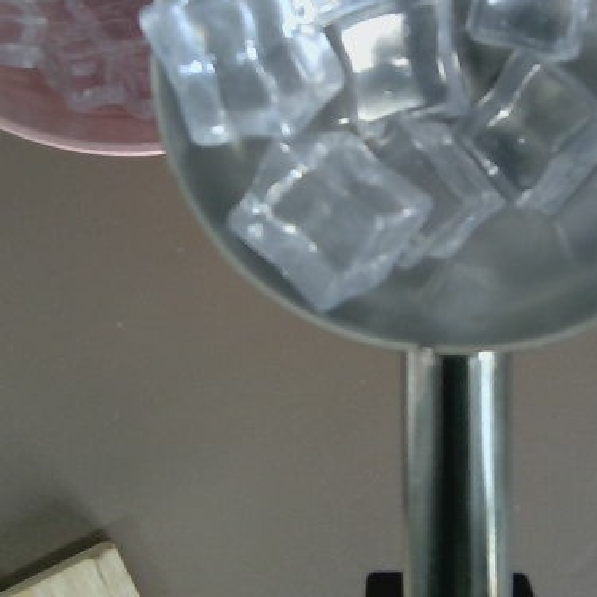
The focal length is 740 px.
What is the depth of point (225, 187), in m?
0.12
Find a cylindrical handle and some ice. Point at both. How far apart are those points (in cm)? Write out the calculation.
Cylindrical handle: at (457, 394), depth ~ 10.8 cm
Ice: at (327, 214), depth ~ 12.2 cm
Difference across the image ~ 3.3 cm
Depth difference = 12.2 - 10.8 = 1.4 cm
Straight-line distance = sqrt(difference across the image**2 + depth difference**2) = sqrt(3.3**2 + 1.4**2) = 3.6 cm
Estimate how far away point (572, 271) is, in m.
0.12
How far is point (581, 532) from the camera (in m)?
0.29
